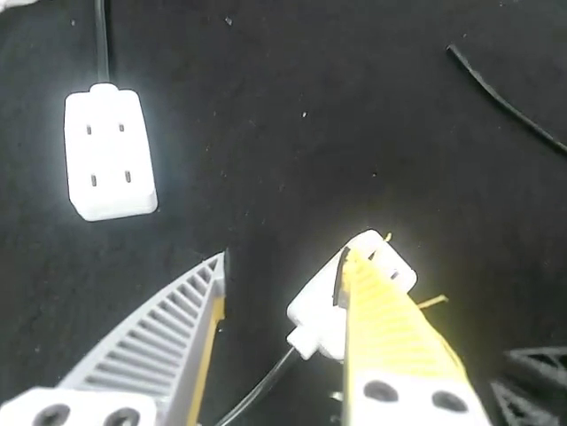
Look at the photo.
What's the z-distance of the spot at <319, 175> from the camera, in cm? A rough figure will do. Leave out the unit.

21

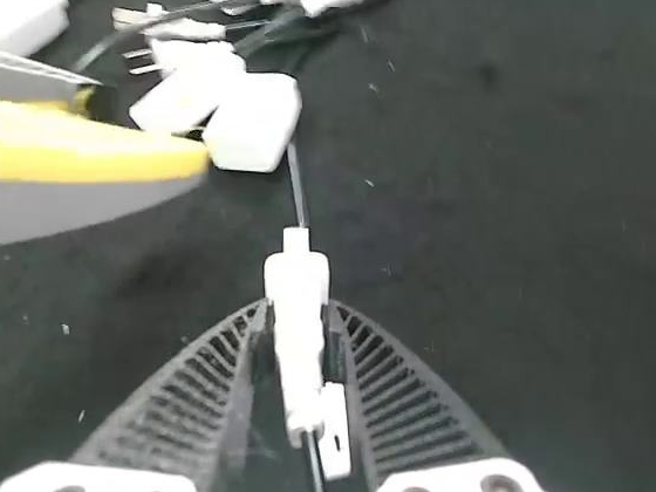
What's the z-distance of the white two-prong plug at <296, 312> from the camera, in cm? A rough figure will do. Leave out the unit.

12

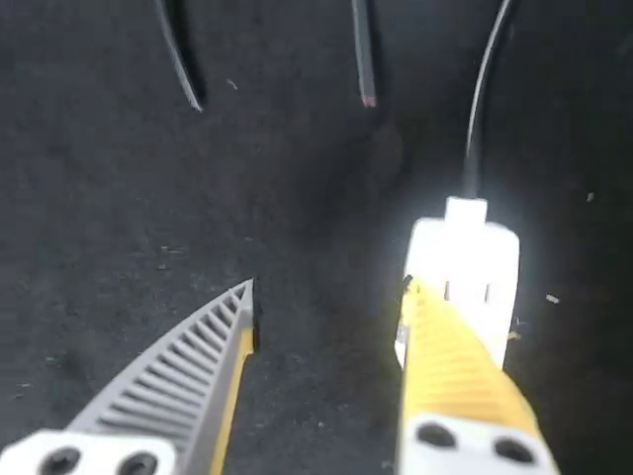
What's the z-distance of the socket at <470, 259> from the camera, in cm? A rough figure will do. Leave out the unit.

13

